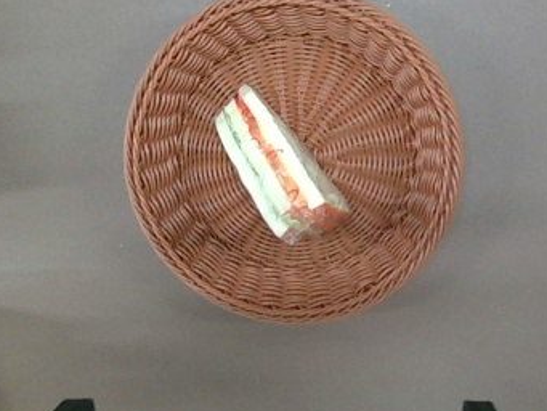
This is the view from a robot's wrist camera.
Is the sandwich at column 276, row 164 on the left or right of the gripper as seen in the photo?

It's left for the sandwich at column 276, row 164.

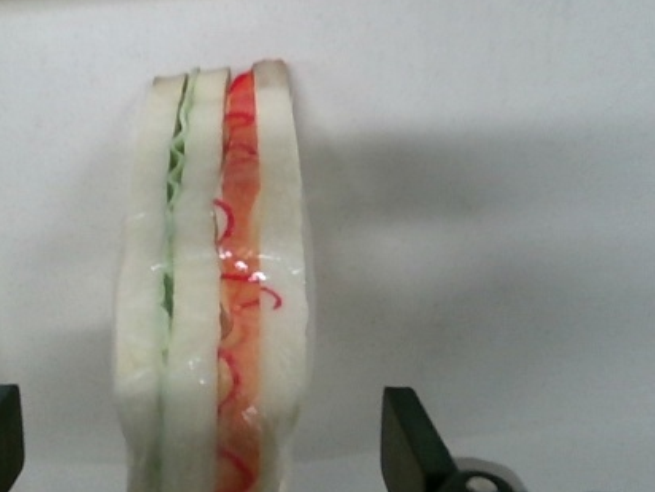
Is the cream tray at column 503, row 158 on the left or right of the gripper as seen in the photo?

It's right for the cream tray at column 503, row 158.

